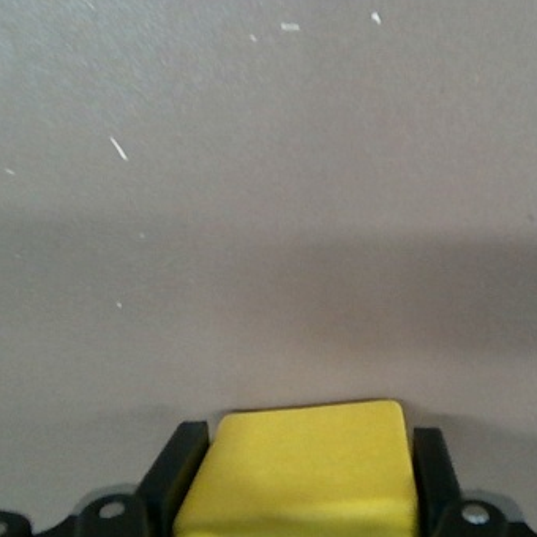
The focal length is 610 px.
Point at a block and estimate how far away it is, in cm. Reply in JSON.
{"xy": [299, 503], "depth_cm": 12.5}
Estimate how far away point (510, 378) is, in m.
0.161
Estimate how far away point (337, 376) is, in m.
0.163
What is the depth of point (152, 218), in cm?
15.6
